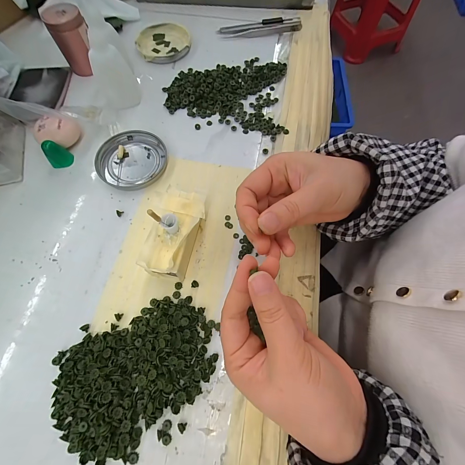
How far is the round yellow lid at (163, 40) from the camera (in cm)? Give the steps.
Edges: (135, 43), (190, 43)
Physical size across the view ≈ 8.4 cm
Size in pixels = 190 - 135 = 55 px
Focal length ≈ 240 px
Depth = focal length · physical size / size in pixels = 240 · 8.4 / 55 = 36.7 cm
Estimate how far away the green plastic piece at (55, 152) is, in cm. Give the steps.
Edges: (43, 141), (69, 166)
Physical size across the view ≈ 4.1 cm
Size in pixels = √((69 - 43)² + (166 - 141)²) = 36 px
Depth = focal length · physical size / size in pixels = 240 · 4.1 / 36 = 27.3 cm
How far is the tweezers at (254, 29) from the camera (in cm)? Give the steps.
Edges: (219, 34), (301, 24)
Physical size across the view ≈ 12.8 cm
Size in pixels = √((301 - 219)² + (34 - 24)²) = 83 px
Depth = focal length · physical size / size in pixels = 240 · 12.8 / 83 = 37.0 cm
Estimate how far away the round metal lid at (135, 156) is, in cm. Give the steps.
Edges: (94, 160), (167, 160)
Physical size across the view ≈ 8.6 cm
Size in pixels = 167 - 94 = 73 px
Depth = focal length · physical size / size in pixels = 240 · 8.6 / 73 = 28.3 cm
